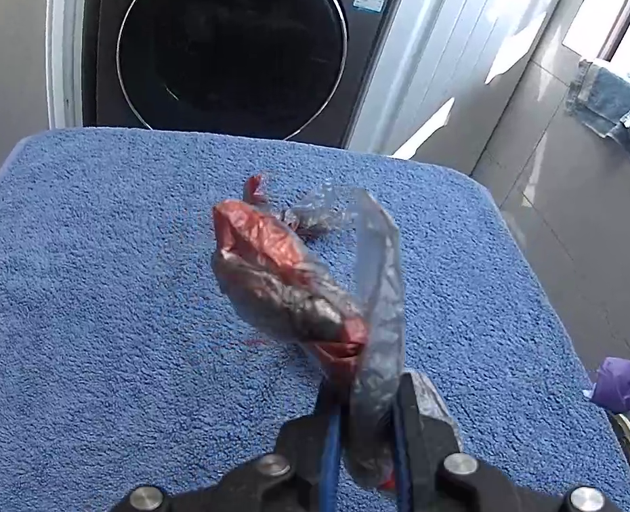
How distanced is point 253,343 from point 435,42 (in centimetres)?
85.8

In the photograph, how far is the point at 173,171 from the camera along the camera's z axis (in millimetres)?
400

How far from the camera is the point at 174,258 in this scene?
32.3cm

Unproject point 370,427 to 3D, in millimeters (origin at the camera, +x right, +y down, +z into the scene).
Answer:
(14, 44, 101)

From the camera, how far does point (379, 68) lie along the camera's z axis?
0.887m

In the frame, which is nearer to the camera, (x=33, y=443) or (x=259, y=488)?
(x=259, y=488)

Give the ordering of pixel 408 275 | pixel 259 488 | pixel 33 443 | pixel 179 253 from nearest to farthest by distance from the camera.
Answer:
pixel 259 488
pixel 33 443
pixel 179 253
pixel 408 275

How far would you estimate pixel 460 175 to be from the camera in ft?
1.739

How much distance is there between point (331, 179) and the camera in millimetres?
448

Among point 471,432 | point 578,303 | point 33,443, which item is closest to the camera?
point 33,443

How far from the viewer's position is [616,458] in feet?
0.846

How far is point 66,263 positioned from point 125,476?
0.175m

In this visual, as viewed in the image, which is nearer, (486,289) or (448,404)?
(448,404)

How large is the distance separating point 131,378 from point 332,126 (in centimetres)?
82.0

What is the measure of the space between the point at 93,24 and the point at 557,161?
3.528 ft

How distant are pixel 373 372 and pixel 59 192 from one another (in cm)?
37.1

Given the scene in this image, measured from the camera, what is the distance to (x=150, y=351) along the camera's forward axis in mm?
260

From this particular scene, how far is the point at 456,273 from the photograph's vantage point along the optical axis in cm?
38.5

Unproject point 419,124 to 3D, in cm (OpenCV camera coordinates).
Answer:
(26.5, -34.4, 102.2)

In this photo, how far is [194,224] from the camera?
353 mm

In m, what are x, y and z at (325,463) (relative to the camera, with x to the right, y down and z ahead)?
(0.001, 0.042, 0.077)

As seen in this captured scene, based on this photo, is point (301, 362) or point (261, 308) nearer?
point (261, 308)

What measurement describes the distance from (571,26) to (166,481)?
1123 millimetres
